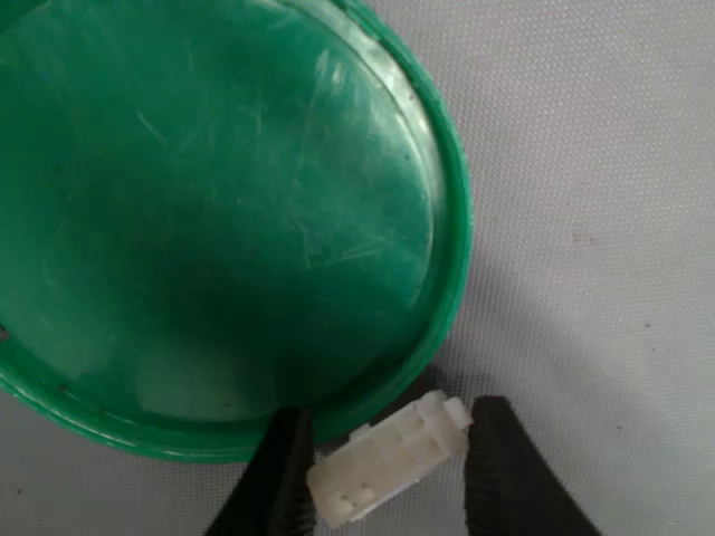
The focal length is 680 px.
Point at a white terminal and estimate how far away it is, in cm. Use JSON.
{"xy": [385, 457], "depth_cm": 10.6}
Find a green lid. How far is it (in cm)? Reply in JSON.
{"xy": [235, 192], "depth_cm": 10.4}
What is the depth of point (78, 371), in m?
0.112
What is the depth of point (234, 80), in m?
0.098
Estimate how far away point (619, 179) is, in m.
0.108
